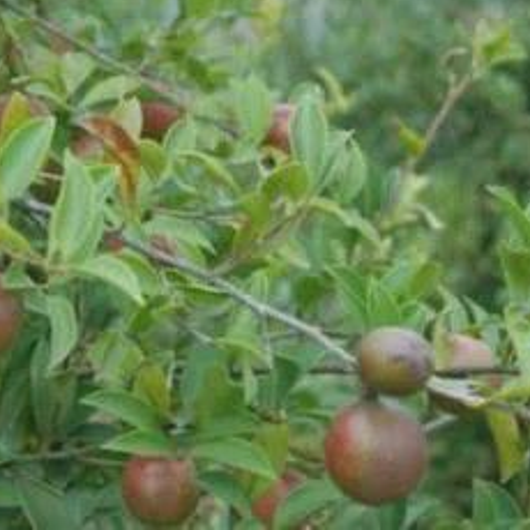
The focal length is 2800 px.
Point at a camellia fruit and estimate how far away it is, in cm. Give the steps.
Location: (374, 452)
Edge pixels: (332, 420), (418, 485)
Span in pixels = √((418 − 332)² + (485 − 420)²) = 108 px
True span ≈ 4.0 cm
Distance = focal length × true span / span in pixels = 2800 × 4.0 / 108 = 103.7 cm
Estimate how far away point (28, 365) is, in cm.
120.8
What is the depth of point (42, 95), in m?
1.225
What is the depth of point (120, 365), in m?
1.157
